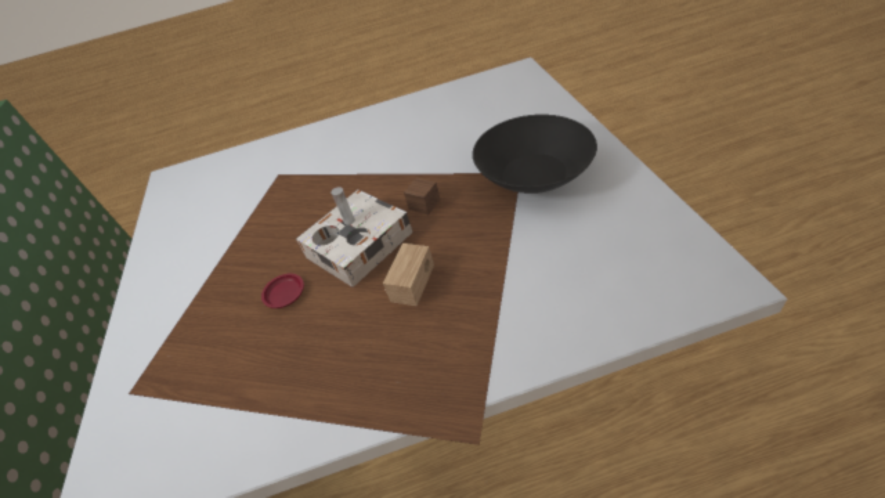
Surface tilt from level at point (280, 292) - 1 degree
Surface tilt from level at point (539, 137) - 45 degrees
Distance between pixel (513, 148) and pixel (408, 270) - 0.309 m
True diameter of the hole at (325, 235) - 0.041 m
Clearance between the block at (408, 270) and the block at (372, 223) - 0.037 m
